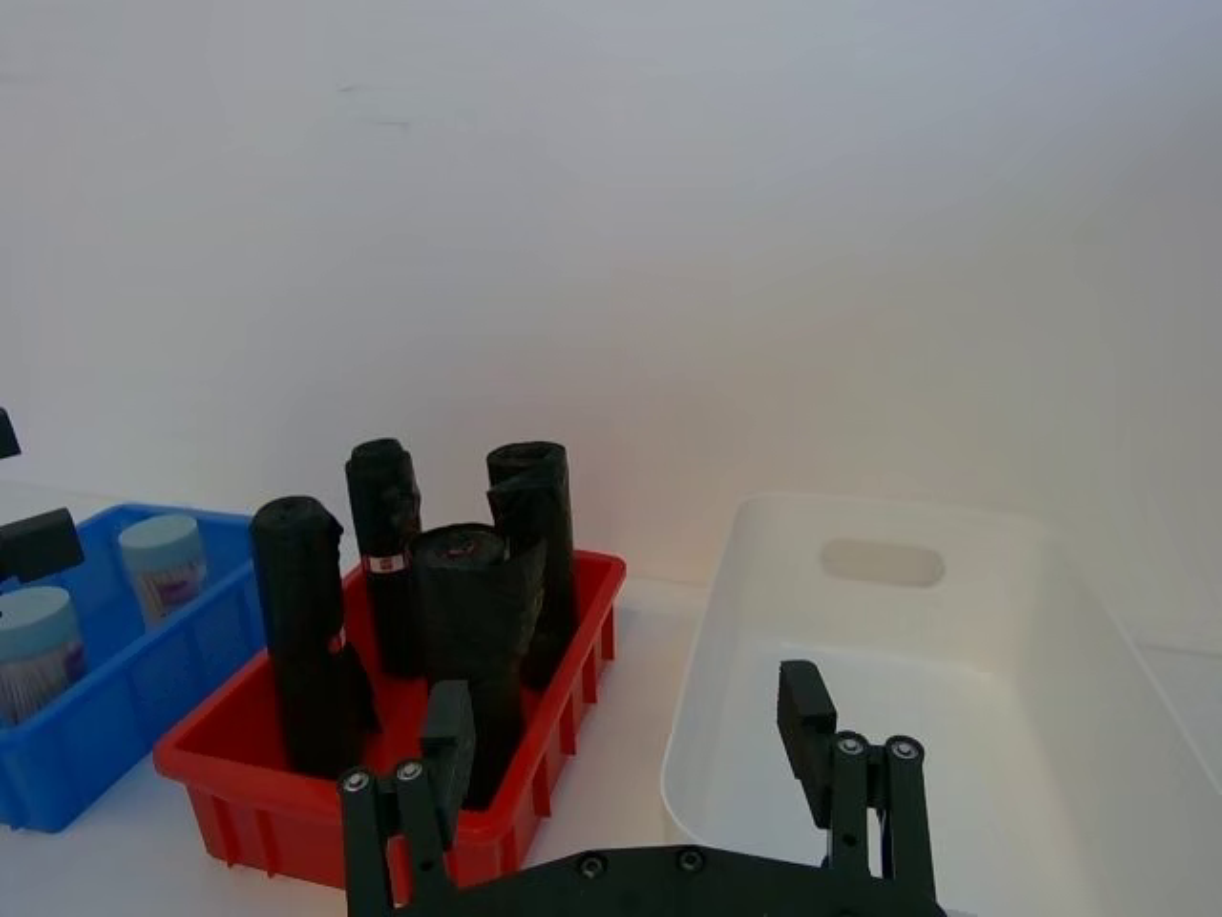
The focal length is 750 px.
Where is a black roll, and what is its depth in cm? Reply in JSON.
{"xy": [325, 698], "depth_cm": 39.5}
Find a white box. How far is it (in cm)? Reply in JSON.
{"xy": [951, 629], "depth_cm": 49.2}
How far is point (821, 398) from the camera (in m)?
0.53
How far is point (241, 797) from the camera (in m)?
0.33
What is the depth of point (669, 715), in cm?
47.3
